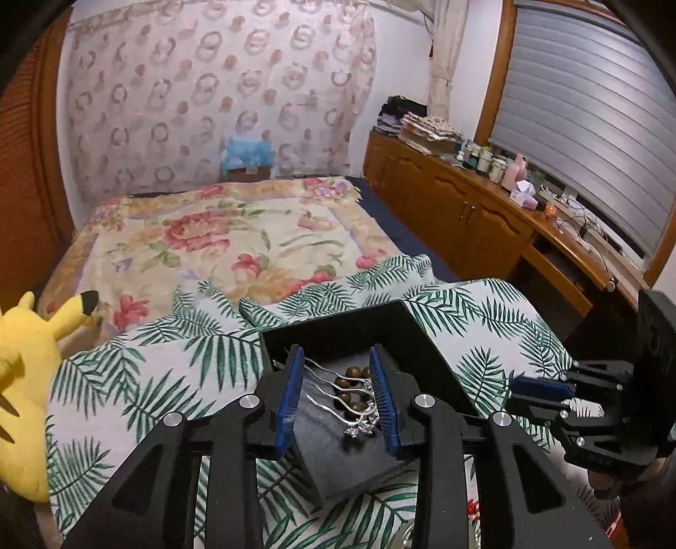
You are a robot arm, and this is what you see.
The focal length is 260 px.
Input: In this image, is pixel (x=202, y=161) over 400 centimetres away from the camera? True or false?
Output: False.
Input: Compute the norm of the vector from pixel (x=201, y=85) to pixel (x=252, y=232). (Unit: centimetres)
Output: About 128.1 centimetres, straight-line.
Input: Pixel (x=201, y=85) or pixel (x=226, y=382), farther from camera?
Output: Probably pixel (x=201, y=85).
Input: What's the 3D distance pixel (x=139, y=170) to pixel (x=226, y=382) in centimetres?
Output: About 190.8 centimetres, straight-line.
